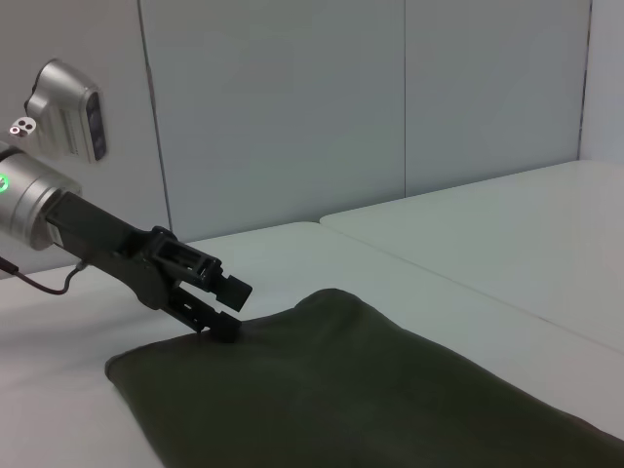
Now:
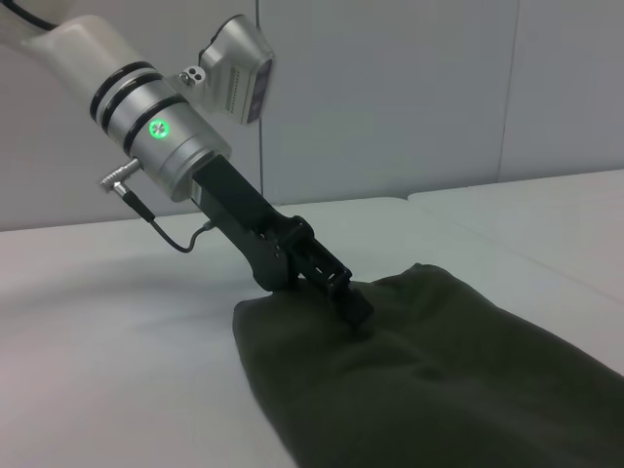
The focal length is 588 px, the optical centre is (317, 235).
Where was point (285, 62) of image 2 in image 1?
[178, 99]
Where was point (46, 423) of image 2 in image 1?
out of view
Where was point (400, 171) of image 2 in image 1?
[308, 195]
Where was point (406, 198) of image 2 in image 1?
[317, 221]
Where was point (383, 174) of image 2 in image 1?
[292, 200]
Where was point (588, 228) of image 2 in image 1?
[486, 236]
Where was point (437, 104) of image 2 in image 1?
[337, 128]
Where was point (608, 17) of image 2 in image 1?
[490, 32]
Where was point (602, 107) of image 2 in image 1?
[493, 117]
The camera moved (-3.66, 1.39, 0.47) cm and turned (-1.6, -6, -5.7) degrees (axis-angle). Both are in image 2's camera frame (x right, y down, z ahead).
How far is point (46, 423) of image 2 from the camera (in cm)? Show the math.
Match in image 1: out of view, so can't triangulate
Estimated depth ≈ 36.5 cm
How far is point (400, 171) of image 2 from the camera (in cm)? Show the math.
Match in image 1: (308, 195)
Lens distortion: small
Corrected for the turn = (308, 195) rotated by (1.6, 6, 5.7) degrees = (375, 181)
Disparity in x = 375 − 400 = -25 px
Pixels from centre = 375 − 317 = 58 px
Depth = (focal length × move right − pixels from centre × move ahead) ÷ disparity = (588 × (-3.66) − 58 × 0.47) ÷ (-25) = (-2152.08 − 27.26) ÷ (-25) = -2179.34 ÷ (-25) = 87.2 cm
